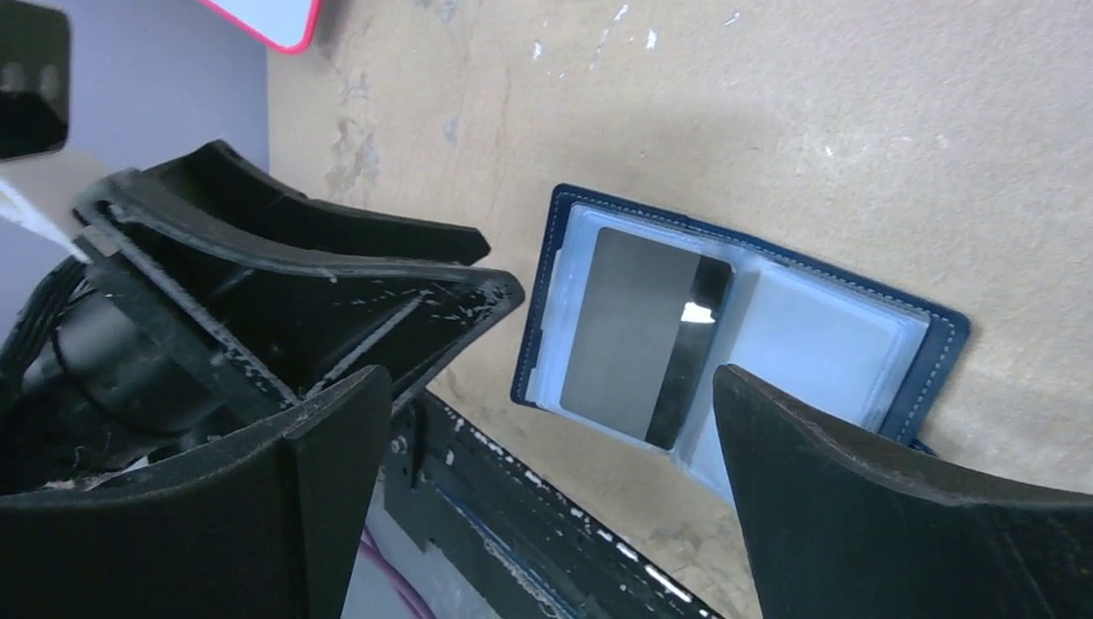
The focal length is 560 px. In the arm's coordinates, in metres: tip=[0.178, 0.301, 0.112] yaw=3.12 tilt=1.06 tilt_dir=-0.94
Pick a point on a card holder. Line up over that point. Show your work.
Card holder: at (669, 297)
Going straight down, the gripper lands at: (730, 338)
Offset right in the image ≈ -0.022 m
Offset up in the image ≈ 0.015 m
Image right, in the arm's axes = (cos(yaw), sin(yaw)) = (cos(3.12), sin(3.12)) = (-1.000, 0.022)
Image up, in the arm's axes = (-sin(yaw), cos(yaw)) = (-0.022, -1.000)
Move = offset right · image right + offset up · image up = -0.022 · (-1.000, 0.022) + 0.015 · (-0.022, -1.000) = (0.022, -0.015) m
New position = tip + move = (0.178, 0.301) + (0.022, -0.015) = (0.200, 0.286) m
Length of the move = √(0.022² + (-0.015)²) = 0.027 m
Lined up before moving (within 0.02 m)? 0.027 ≥ 0.02, so no
